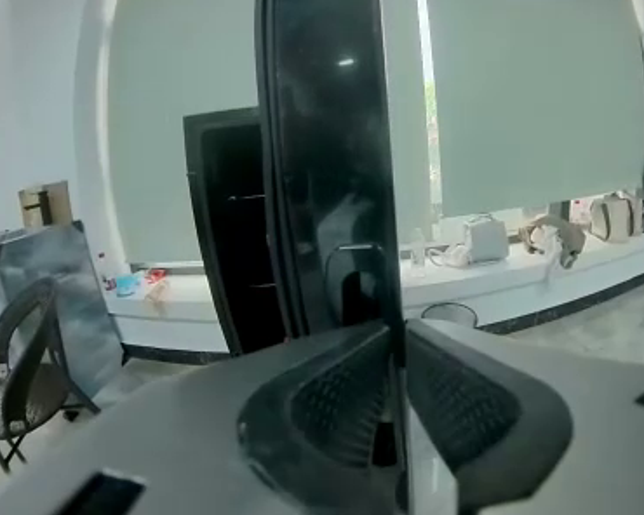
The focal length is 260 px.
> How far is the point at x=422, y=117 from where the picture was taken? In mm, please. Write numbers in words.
One thousand twenty-three millimetres
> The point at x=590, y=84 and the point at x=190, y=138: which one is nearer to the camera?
The point at x=190, y=138
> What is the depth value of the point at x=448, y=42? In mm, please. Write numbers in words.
Eight hundred sixty-three millimetres
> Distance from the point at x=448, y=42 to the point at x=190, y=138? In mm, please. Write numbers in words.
One thousand two hundred millimetres
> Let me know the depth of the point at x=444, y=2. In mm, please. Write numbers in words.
Seven hundred eighty-one millimetres
